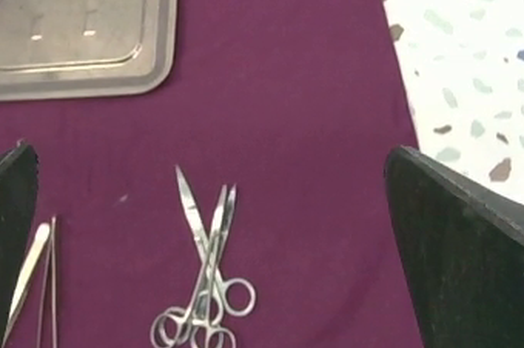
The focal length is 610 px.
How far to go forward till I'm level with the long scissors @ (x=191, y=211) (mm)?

169 mm

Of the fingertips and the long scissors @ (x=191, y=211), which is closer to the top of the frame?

The fingertips

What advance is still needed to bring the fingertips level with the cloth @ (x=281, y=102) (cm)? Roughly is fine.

25 cm

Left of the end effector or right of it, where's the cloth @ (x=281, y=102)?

Right

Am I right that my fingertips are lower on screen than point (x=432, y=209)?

No

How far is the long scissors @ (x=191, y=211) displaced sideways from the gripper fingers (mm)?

Left 19 mm

